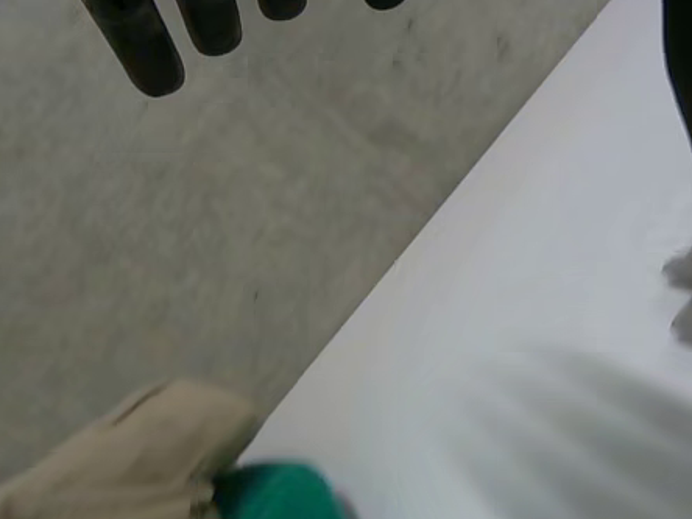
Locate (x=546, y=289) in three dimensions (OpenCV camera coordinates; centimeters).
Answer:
(13.5, 2.0, 40.4)

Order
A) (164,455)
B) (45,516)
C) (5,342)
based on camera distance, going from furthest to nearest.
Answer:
(5,342) → (164,455) → (45,516)

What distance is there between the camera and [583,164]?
48.1 centimetres

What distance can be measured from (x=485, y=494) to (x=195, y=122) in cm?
49.5

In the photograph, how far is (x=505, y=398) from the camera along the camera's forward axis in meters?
0.363

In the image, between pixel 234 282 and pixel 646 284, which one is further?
pixel 234 282

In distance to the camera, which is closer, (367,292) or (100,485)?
(100,485)

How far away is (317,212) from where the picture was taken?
0.702 m

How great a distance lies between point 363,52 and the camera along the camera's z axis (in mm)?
693

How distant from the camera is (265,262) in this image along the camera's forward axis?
2.287 feet

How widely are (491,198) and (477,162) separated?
14.2 cm

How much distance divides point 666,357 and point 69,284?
577mm

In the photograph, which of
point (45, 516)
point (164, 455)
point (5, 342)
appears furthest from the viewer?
point (5, 342)

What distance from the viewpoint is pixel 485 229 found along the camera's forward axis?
0.561 metres

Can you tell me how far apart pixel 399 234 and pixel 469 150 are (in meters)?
0.135

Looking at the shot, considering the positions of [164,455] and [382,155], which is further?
[382,155]

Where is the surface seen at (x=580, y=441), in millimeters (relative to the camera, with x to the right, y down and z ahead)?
(114, 89, 292)

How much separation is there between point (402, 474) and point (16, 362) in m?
0.453

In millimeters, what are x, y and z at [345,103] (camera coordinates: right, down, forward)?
(0, -178, 695)

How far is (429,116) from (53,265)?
1.442ft

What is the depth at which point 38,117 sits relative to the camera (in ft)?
2.075

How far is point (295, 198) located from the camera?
696 mm

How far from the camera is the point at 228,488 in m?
0.443
